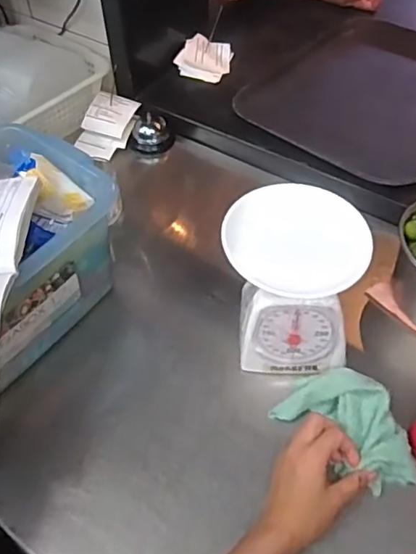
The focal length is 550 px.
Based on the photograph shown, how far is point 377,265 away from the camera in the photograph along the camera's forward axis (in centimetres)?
77.1

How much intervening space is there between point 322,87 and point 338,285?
564 mm

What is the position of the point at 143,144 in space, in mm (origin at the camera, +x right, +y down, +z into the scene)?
(-115, -238, 942)

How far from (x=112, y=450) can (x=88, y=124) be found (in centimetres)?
55.5

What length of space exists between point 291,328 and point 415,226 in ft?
0.652

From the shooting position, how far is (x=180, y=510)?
0.619 m

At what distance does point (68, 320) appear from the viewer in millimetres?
711

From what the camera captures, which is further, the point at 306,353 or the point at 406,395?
the point at 406,395

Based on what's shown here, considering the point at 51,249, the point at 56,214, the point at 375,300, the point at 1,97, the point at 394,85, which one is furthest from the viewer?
the point at 394,85

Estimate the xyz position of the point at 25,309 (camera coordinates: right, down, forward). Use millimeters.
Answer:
(-203, 32, 612)

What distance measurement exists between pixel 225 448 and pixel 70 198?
13.32 inches

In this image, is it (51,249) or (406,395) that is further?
(406,395)

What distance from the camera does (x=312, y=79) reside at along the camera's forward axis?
3.366ft

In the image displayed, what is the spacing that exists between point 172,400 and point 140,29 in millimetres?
652

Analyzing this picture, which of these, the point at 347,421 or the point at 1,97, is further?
the point at 1,97

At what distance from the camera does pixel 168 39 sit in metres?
1.020

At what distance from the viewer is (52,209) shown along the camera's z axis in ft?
2.124

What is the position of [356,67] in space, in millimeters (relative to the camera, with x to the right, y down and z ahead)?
(296, -420, 1042)

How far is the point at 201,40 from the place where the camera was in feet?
3.332

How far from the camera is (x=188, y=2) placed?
1005 millimetres

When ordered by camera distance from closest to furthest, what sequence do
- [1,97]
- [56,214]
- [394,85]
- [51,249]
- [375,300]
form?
[51,249]
[56,214]
[375,300]
[1,97]
[394,85]

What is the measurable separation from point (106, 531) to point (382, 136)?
2.222 ft

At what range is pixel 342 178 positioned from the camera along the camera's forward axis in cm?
84.1
